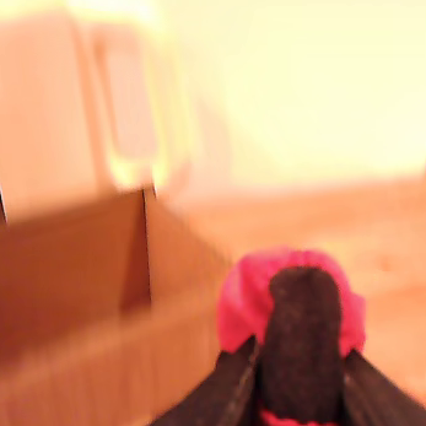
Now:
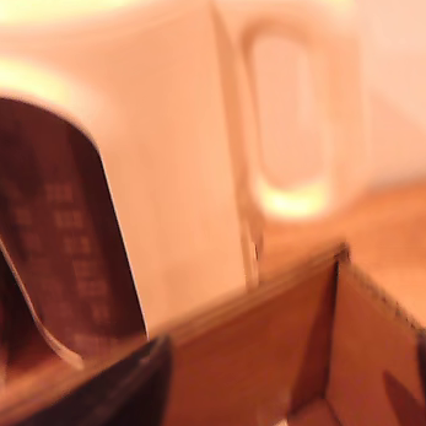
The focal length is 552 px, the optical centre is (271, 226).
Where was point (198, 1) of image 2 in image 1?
[58, 18]
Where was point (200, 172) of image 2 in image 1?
[60, 140]
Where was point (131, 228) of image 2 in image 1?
[4, 174]
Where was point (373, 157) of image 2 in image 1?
[230, 176]
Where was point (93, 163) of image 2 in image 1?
out of view
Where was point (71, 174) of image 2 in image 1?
out of view
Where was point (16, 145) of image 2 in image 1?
out of view
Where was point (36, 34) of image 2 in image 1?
out of view
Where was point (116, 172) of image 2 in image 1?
out of view
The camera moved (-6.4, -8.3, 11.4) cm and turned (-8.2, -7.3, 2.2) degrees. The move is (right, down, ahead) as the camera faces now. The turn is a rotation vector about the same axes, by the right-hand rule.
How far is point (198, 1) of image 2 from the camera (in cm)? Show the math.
Same point in image 1: (58, 18)
Lens distortion: small
Without the rotation = (58, 18) rotated by (8.2, 7.3, -2.2) degrees = (115, -59)
Parallax in x = 115 − 198 = -83 px
Pixels from centre = 115 − 271 = -156 px
Depth = (focal length × move right − pixels from centre × move ahead) / parallax = (552 × (-6.4) − (-156) × 11.4) / (-83) = (-3532.8 − (-1778.4)) / (-83) = -1754.4 / (-83) = 21.1 cm
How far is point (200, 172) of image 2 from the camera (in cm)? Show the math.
Same point in image 1: (60, 140)
Lens distortion: small
Without the rotation = (60, 140) rotated by (8.2, 7.3, -2.2) degrees = (128, 69)
Parallax in y = 69 − 172 = -103 px
Pixels from centre = 69 − 226 = -157 px
Depth = (focal length × move down − pixels from centre × move ahead) / parallax = (552 × (-8.3) − (-157) × 11.4) / (-103) = (-4581.6 − (-1789.8)) / (-103) = -2791.8 / (-103) = 27.1 cm
